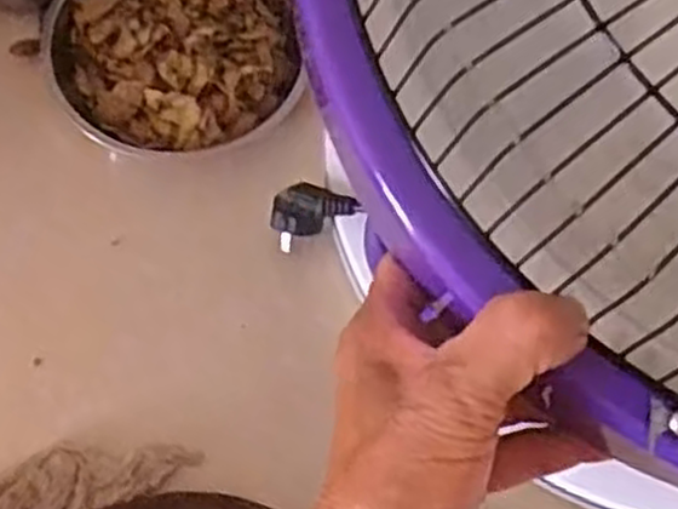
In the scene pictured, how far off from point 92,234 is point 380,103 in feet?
1.211

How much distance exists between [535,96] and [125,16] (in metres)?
0.398

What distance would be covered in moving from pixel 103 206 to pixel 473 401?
0.417 metres

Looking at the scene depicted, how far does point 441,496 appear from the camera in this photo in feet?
0.842

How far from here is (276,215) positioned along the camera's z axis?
0.600 metres

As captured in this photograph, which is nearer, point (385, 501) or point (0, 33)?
point (385, 501)

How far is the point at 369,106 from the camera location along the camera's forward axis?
0.291m

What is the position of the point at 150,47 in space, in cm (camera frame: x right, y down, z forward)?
(-12.9, -14.1, 62.9)

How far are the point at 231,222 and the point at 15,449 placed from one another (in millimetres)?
198

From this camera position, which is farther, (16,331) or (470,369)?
(16,331)

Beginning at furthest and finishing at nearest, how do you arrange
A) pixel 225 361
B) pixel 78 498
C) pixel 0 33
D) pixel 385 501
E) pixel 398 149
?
pixel 0 33
pixel 225 361
pixel 78 498
pixel 398 149
pixel 385 501

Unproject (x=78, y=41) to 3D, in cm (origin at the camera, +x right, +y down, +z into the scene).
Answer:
(-18.6, -15.2, 65.1)

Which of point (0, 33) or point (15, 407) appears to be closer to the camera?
point (15, 407)

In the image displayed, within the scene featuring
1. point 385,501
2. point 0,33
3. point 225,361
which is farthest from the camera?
point 0,33

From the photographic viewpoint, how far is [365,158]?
0.964 ft

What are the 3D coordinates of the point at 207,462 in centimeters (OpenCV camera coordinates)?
(-8.1, 12.8, 56.8)

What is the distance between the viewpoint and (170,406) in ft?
1.908

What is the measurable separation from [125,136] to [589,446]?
410mm

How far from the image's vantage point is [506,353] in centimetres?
25.6

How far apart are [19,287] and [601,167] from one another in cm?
41.5

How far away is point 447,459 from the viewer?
0.844 feet

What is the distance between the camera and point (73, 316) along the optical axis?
0.593 metres

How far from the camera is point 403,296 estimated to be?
0.319 metres
